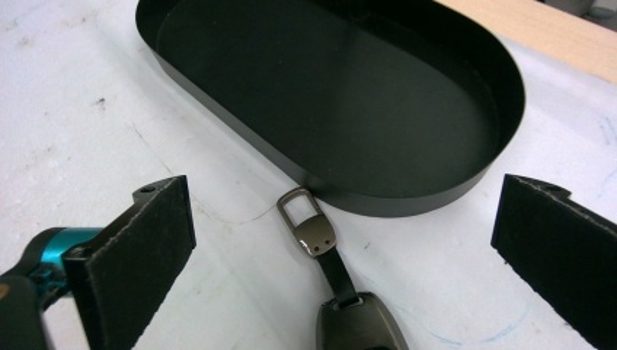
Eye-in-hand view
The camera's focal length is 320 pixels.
Estimate the distance from the camera to pixel column 245, row 94.
Answer: 232 mm
Distance of pixel column 338, row 18 from the lens?
Answer: 260 mm
Which object lies further away from the lens, pixel column 530, row 76 or pixel column 446, row 199?
Answer: Pixel column 530, row 76
Roughly how far is pixel column 446, row 199 from pixel column 50, row 166 in the actual scene?
Answer: 258 mm
If I'm looking through this camera, how far away is pixel column 489, row 75?
Answer: 208 mm
Distance between pixel column 489, row 75 and pixel column 245, row 94 please
Answer: 168 mm
Camera distance of pixel column 412, row 91?
Answer: 218 mm
